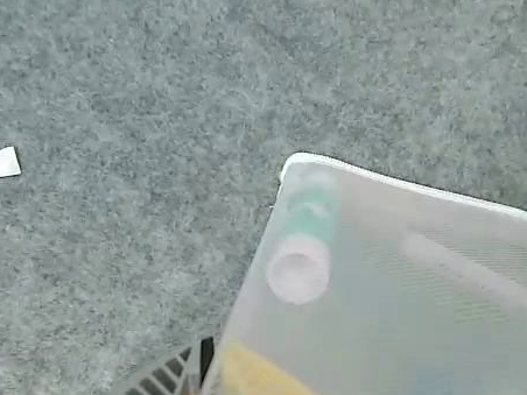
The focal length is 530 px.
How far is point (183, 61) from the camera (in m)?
0.23
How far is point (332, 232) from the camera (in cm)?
18.0
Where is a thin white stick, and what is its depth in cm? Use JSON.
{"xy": [493, 288], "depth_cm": 18.9}
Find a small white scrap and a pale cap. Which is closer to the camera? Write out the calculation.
Small white scrap: at (2, 162), depth ≈ 23.3 cm
Pale cap: at (300, 248), depth ≈ 17.8 cm
Compare the depths: 17.8 < 23.3
Answer: pale cap
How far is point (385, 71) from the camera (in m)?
0.24
